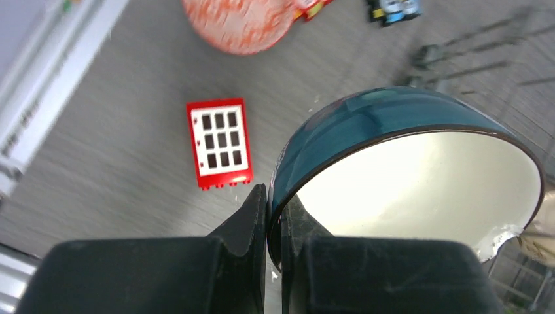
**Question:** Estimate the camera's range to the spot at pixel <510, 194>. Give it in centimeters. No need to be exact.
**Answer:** 13cm

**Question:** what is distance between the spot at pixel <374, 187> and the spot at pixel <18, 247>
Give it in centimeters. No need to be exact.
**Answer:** 39cm

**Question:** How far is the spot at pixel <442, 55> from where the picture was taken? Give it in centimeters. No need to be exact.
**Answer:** 41cm

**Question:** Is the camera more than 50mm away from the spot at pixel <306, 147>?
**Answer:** yep

